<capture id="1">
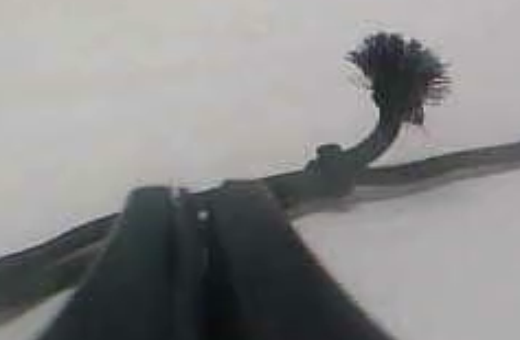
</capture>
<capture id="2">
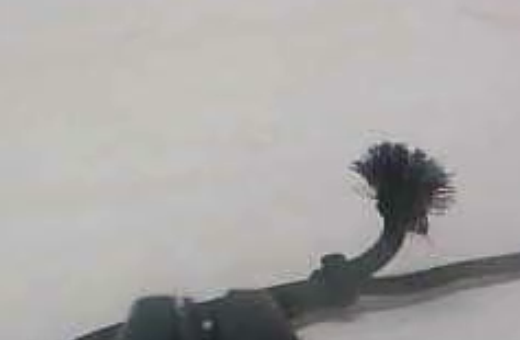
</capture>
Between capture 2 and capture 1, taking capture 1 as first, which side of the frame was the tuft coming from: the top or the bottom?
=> the top
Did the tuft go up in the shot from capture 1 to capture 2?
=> no
